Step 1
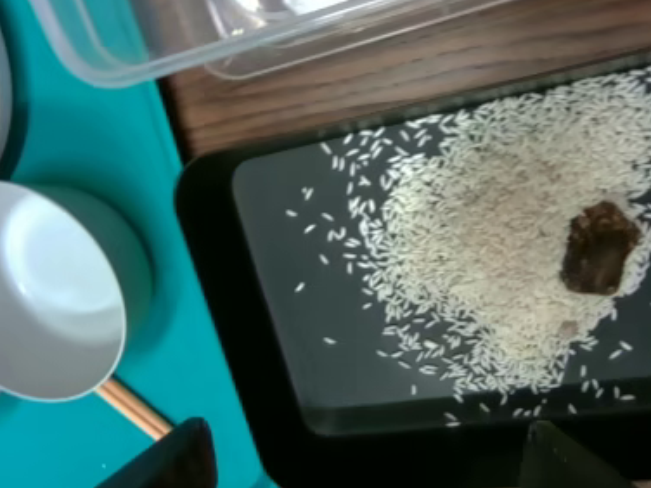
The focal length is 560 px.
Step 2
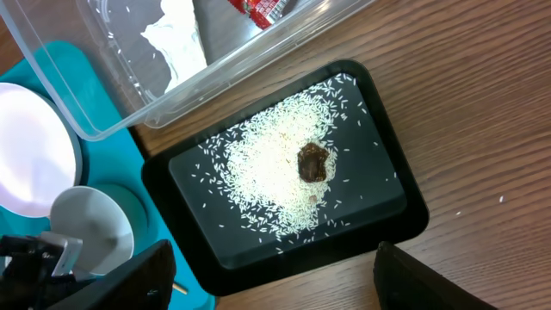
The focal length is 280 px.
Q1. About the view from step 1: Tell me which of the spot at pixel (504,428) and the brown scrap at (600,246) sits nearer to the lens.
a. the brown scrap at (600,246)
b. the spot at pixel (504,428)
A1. a

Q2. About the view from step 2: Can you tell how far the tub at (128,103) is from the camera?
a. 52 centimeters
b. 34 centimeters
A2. b

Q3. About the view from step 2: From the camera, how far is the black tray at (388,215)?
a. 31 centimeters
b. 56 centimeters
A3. a

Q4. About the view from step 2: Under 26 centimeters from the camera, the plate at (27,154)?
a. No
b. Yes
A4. a

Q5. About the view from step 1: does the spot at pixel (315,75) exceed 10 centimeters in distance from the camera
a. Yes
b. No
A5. a

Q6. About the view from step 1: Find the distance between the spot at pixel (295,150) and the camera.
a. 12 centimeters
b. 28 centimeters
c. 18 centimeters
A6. b

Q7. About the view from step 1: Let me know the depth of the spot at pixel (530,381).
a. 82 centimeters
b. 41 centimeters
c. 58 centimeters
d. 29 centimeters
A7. d

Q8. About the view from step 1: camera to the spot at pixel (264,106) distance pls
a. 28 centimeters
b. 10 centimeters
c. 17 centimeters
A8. a

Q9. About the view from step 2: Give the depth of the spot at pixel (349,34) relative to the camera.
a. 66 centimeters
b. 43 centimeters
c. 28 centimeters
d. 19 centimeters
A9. c

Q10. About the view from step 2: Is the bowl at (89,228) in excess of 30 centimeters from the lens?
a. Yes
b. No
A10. a

